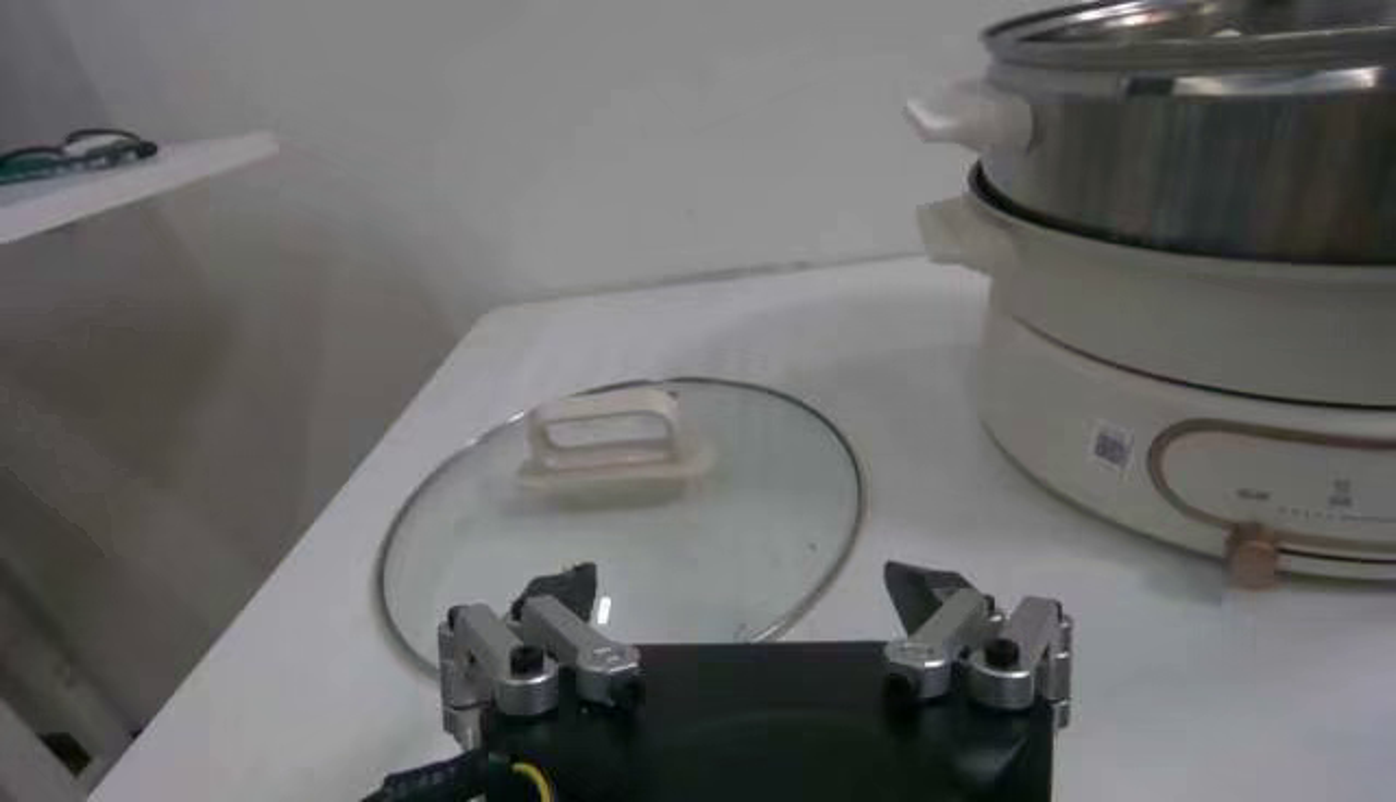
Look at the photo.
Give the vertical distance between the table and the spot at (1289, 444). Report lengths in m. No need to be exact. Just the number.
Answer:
0.08
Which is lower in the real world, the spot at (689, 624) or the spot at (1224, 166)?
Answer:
spot at (689, 624)
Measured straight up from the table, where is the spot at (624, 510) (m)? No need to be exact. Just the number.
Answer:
0.00
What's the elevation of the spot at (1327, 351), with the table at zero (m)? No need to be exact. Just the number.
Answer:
0.12
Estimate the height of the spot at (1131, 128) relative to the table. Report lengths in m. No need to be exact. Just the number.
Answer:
0.19
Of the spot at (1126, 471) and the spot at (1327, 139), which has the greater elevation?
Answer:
spot at (1327, 139)
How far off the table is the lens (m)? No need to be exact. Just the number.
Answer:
0.26
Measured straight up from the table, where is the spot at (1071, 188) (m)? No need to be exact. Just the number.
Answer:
0.17
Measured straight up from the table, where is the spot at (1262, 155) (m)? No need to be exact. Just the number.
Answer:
0.19
